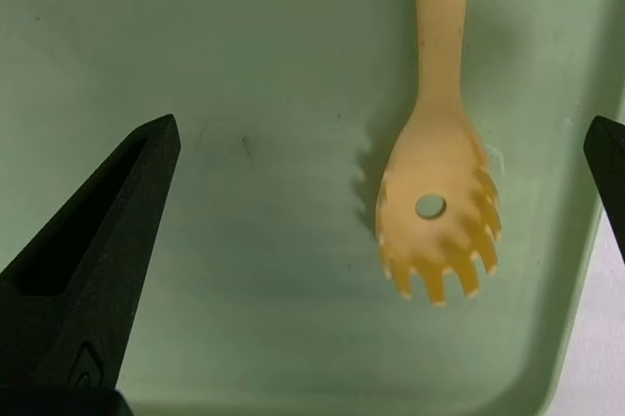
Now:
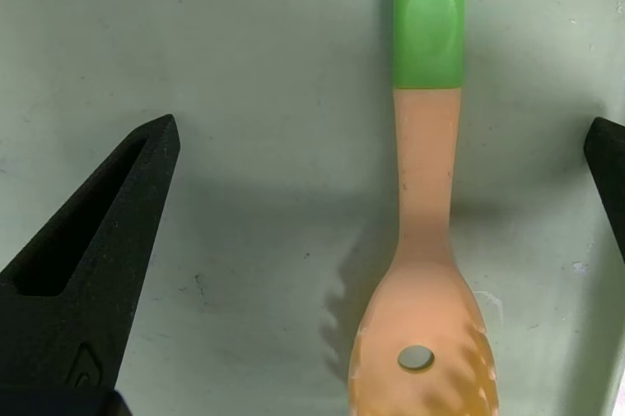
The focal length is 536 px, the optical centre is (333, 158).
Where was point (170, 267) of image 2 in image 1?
[220, 131]
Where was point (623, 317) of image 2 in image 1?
hidden
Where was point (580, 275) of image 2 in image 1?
[569, 127]
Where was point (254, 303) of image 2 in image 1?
[293, 162]
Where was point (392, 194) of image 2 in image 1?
[410, 59]
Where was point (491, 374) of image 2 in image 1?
[495, 207]
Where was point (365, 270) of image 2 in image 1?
[387, 128]
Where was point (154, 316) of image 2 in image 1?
[207, 177]
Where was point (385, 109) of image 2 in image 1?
out of view
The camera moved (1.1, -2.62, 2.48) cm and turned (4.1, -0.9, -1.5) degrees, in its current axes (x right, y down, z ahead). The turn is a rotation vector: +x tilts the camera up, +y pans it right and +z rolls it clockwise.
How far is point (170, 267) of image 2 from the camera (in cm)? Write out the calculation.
Match in image 1: (220, 131)
Lens distortion: small
Corrected for the turn = (220, 131) rotated by (-4.1, 0.9, 1.5) degrees = (229, 167)
Shift in y = 167 - 267 = -100 px
Pixels from centre = 167 - 158 = 9 px
Depth = (focal length * move down - pixels from centre * move ahead) / shift = (536 * (-2.62) - 9 * 2.48) / (-100) = (-1404.32 - 22.32) / (-100) = -1426.64 / (-100) = 14.3 cm
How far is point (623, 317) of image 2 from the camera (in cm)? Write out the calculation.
Match in image 1: hidden, so can't triangulate
Depth by eye ≈ 13.7 cm
